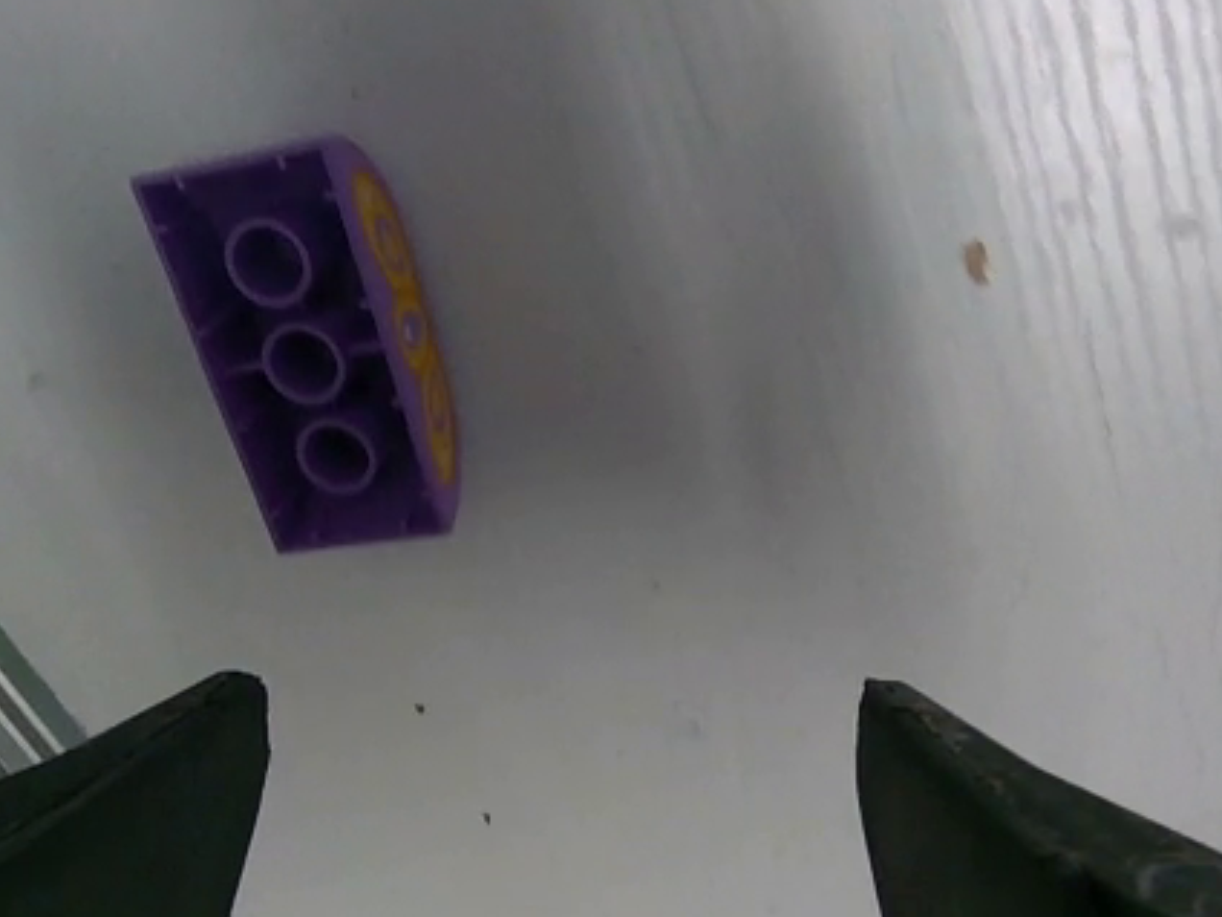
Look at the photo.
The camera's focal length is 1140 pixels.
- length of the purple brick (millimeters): 63
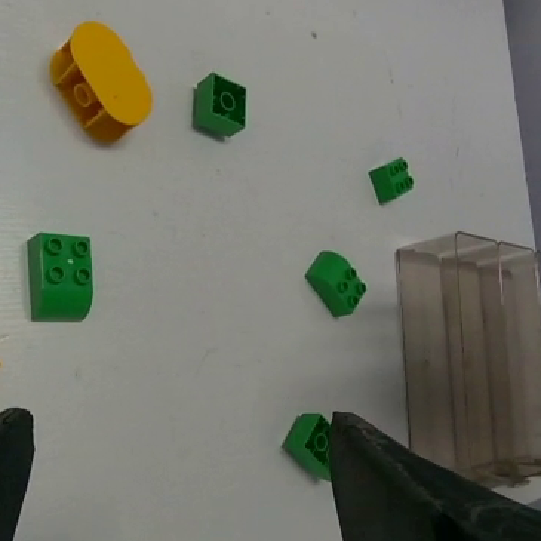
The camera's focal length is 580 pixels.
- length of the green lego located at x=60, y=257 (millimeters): 48
